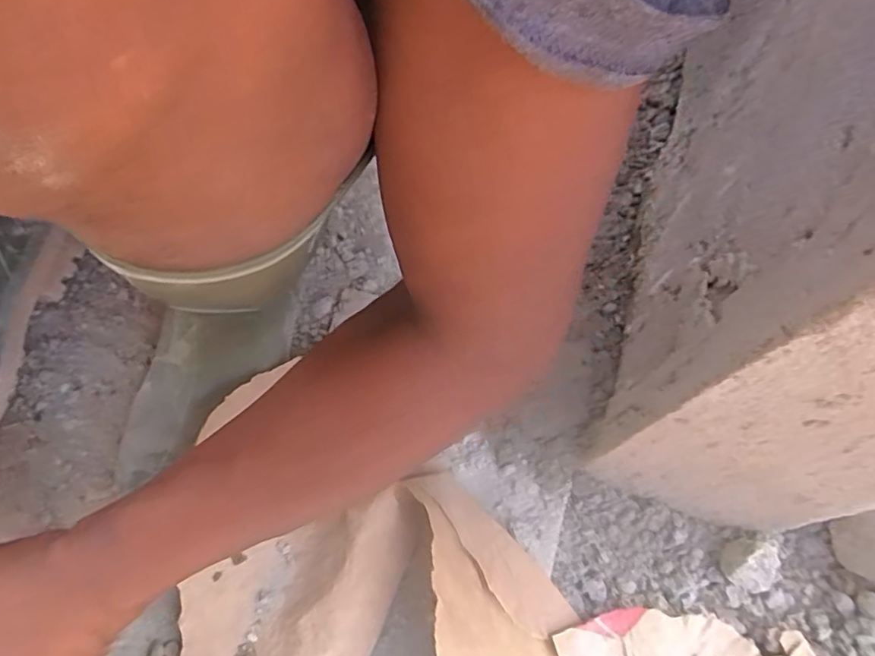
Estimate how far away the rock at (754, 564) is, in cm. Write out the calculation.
Opposite edges: (718, 563), (782, 563)
True size ≈ 4.6 cm
Size in the image = 782 − 718 = 64 px
Focal length ≈ 600 px
Depth = focal length × true size / size in the image = 600 × 4.6 / 64 = 43.1 cm
